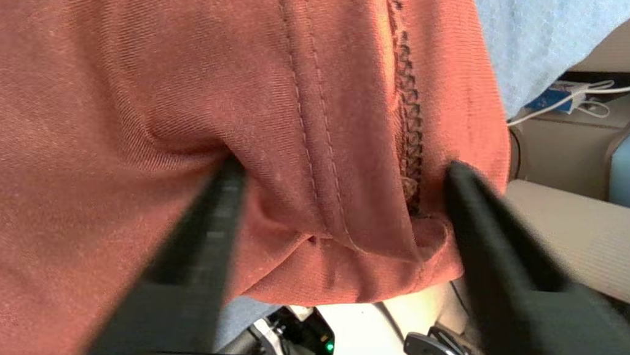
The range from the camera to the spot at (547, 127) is 122 cm.
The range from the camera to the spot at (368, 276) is 16 cm.
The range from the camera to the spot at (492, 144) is 13 cm.
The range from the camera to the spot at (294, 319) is 72 cm.
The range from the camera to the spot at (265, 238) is 13 cm.
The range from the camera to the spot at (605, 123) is 111 cm.
